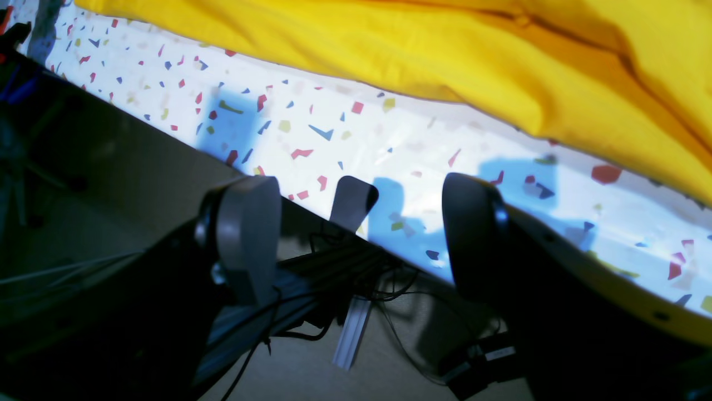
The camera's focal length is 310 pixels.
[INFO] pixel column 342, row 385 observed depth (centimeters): 107.6
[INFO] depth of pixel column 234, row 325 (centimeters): 28.5
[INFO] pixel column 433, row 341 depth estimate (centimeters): 99.4
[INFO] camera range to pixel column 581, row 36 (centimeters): 19.1
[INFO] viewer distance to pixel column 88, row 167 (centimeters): 172.5
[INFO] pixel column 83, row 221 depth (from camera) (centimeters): 172.5
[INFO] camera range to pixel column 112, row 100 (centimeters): 34.5
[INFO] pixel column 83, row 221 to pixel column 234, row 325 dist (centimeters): 204.7
